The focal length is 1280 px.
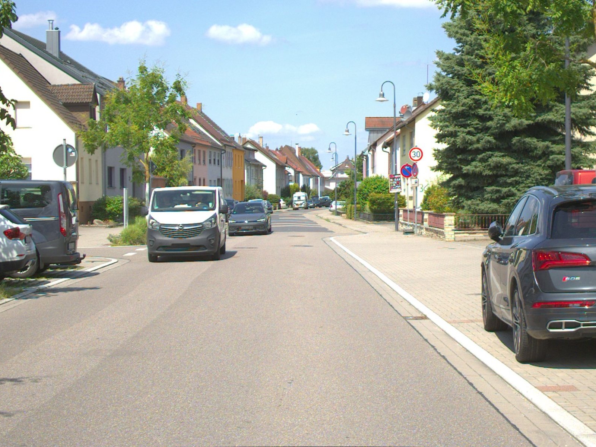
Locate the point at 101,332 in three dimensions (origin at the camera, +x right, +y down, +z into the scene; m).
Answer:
(-2.29, 1.26, 14.95)

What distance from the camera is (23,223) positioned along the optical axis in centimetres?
2316

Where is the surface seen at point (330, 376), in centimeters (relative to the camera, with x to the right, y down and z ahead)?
(29, 133, 1114)

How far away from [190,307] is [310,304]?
5.99ft

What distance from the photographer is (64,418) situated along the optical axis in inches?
348

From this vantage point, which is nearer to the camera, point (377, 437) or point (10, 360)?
point (377, 437)

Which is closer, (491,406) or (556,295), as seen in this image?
(491,406)

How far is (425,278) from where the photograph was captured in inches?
959

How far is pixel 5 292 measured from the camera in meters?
20.3

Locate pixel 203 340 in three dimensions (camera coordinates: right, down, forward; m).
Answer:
(-1.03, 1.27, 13.91)

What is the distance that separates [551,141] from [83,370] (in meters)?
34.9

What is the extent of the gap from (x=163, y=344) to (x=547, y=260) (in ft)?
14.5

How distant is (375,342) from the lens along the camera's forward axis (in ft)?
45.2

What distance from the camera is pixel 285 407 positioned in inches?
376

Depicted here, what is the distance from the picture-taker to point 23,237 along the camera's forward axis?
2298 centimetres

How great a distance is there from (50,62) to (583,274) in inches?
2716

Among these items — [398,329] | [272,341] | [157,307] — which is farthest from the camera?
[157,307]

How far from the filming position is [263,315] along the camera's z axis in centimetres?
1697

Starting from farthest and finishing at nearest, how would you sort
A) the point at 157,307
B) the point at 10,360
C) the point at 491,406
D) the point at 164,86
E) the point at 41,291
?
the point at 164,86, the point at 41,291, the point at 157,307, the point at 10,360, the point at 491,406

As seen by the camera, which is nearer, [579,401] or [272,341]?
[579,401]

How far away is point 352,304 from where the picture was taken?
18.9m

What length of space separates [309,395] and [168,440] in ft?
6.87

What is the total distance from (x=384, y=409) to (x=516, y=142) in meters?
36.7
